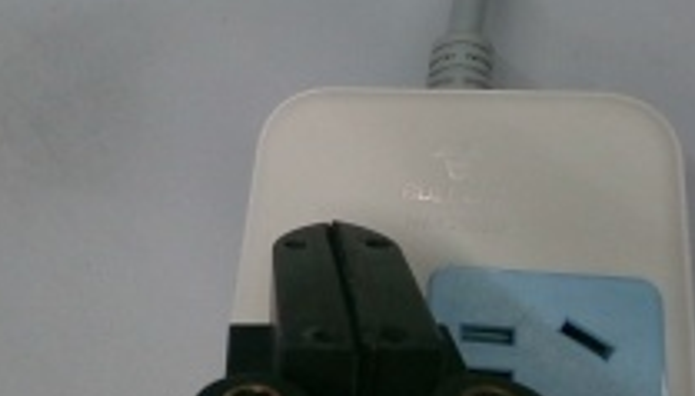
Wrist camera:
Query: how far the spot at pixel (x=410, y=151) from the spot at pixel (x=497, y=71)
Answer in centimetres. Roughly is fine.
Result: 5 cm
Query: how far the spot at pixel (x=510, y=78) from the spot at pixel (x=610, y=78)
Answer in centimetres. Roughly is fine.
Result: 2 cm
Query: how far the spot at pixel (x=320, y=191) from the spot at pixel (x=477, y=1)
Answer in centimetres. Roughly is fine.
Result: 6 cm
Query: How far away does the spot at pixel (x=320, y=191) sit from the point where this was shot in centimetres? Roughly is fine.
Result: 12 cm
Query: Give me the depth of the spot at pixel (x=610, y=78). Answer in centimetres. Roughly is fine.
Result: 16 cm
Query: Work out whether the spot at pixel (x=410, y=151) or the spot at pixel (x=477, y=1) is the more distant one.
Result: The spot at pixel (x=477, y=1)
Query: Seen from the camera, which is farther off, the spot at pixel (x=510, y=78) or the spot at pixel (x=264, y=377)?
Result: The spot at pixel (x=510, y=78)
